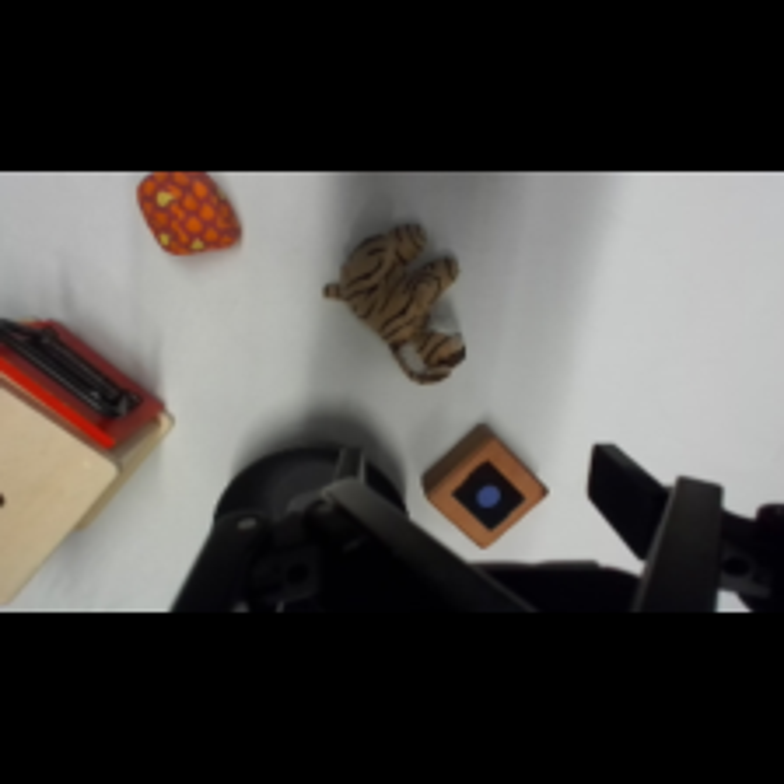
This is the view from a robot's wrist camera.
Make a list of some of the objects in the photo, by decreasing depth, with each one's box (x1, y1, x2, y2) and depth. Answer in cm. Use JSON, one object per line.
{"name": "orange wooden block", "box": [424, 427, 550, 550], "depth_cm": 40.9}
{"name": "tiger plush toy", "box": [326, 224, 466, 385], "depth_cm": 33.0}
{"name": "orange patterned beanbag", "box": [136, 172, 242, 256], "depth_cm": 31.0}
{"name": "wooden box", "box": [0, 378, 172, 606], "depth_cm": 30.1}

